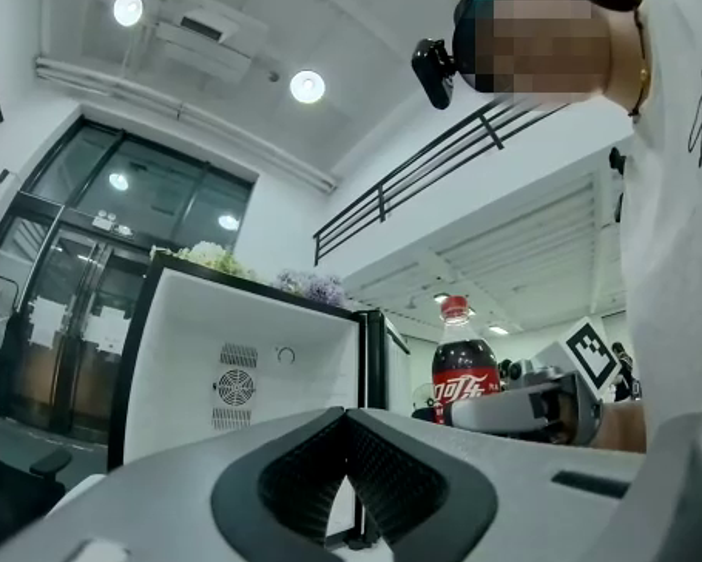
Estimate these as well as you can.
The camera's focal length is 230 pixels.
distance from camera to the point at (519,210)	175 centimeters.
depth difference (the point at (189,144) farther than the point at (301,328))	256 centimeters.
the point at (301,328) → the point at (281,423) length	41 centimeters.
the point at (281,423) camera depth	8 centimeters.
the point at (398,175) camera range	296 centimeters.
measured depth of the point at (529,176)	151 centimeters.
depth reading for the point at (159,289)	28 centimeters.
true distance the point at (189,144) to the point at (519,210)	455 centimeters.
